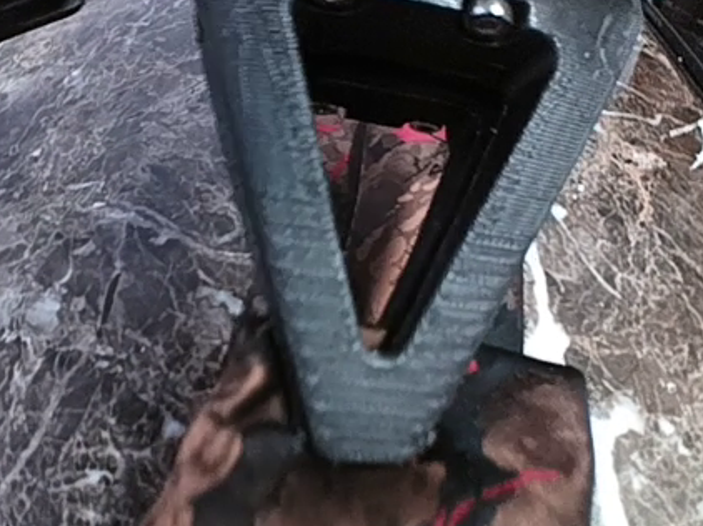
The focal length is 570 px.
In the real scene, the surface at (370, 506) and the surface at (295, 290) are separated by 2.9 cm, point to point.
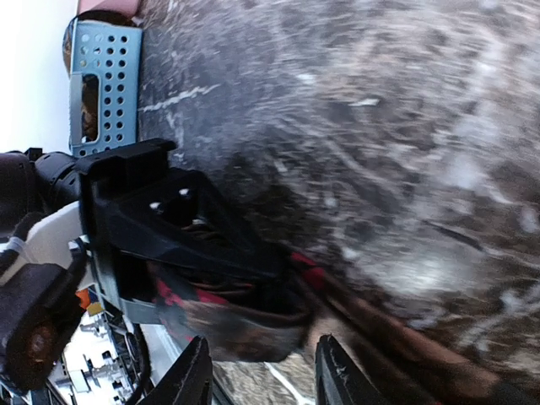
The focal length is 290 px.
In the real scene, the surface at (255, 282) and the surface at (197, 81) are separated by 14.0 cm, point to point.
